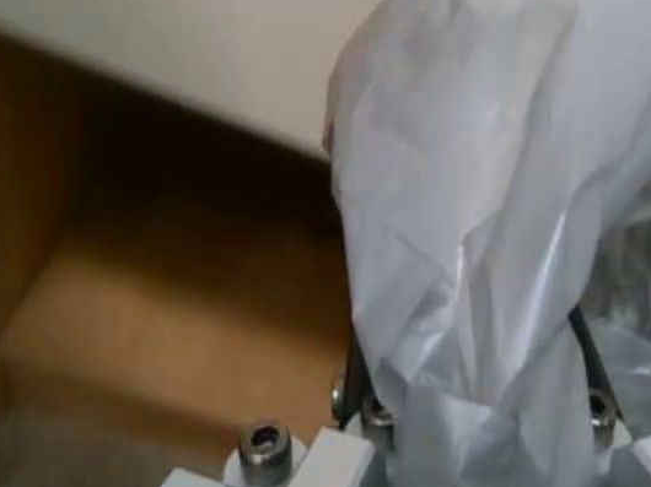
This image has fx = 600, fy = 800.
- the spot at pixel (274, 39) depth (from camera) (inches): 12.3
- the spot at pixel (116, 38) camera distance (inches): 12.8
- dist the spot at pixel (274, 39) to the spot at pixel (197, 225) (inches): 12.5
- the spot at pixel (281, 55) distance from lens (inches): 12.4
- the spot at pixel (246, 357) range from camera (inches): 21.1
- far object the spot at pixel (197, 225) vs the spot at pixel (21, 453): spot at pixel (197, 225)
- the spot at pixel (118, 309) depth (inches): 20.8
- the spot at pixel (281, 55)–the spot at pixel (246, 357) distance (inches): 10.6
